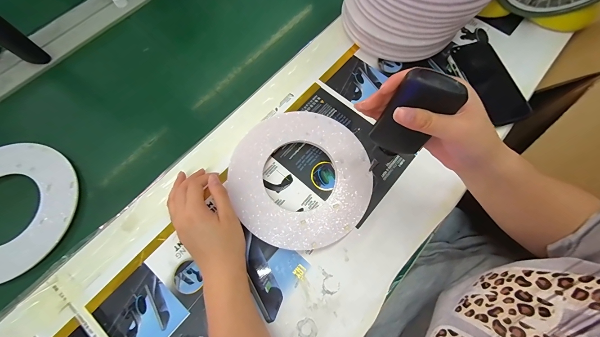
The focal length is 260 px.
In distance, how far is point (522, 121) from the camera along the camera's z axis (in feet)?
1.302

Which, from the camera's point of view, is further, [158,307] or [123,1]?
[123,1]

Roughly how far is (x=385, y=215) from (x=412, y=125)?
0.169 metres

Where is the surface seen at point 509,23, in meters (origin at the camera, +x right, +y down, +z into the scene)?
(0.371, -0.256, 0.456)

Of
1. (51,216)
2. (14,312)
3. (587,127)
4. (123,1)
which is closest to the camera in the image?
(14,312)

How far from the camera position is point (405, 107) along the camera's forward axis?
9.13 inches

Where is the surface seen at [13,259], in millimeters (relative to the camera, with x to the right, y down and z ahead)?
(-365, 117, 329)

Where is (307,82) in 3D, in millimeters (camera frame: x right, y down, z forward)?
(12, -143, 426)

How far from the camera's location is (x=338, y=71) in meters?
0.436

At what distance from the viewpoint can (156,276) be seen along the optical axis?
33.1 centimetres

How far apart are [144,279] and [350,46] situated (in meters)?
0.474

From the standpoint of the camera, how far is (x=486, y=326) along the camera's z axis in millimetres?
237

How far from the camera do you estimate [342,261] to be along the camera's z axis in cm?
33.6

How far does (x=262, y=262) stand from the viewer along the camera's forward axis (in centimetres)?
33.5

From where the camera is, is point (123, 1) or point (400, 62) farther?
point (123, 1)

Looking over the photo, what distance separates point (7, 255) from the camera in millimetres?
333

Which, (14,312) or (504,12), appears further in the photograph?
(504,12)

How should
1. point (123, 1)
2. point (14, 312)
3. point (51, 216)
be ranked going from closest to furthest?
point (14, 312) → point (51, 216) → point (123, 1)

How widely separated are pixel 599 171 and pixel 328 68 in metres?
0.505

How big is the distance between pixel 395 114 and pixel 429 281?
0.303m

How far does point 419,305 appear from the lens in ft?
1.258

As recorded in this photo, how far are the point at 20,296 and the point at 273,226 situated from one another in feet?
1.051

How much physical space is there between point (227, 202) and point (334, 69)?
286 mm
